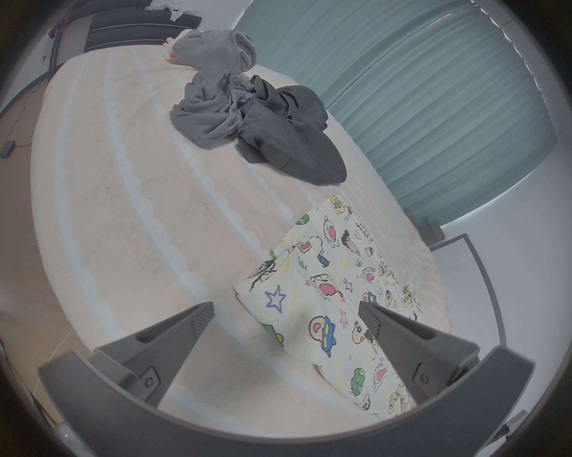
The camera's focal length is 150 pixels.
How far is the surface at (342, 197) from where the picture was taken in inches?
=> 15.0 inches.
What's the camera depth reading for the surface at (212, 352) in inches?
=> 4.0 inches.
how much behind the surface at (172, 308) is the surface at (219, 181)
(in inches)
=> 3.2 inches.
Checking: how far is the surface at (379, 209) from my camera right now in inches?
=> 22.9 inches.
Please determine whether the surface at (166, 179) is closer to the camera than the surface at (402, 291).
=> Yes.
